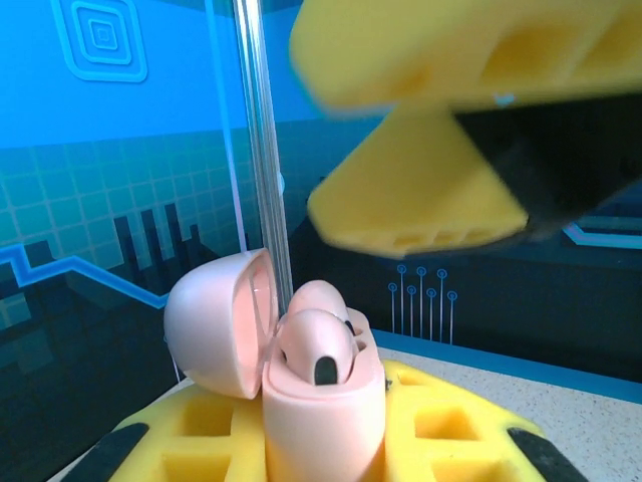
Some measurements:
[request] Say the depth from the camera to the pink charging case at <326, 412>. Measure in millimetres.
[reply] 54 millimeters
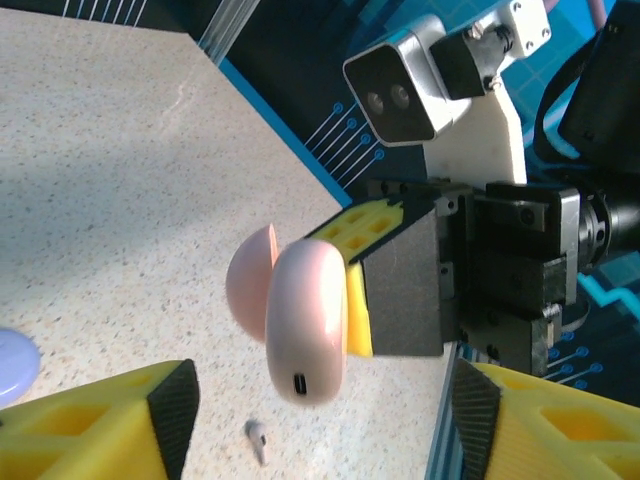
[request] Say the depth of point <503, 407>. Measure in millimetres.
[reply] 69 millimeters
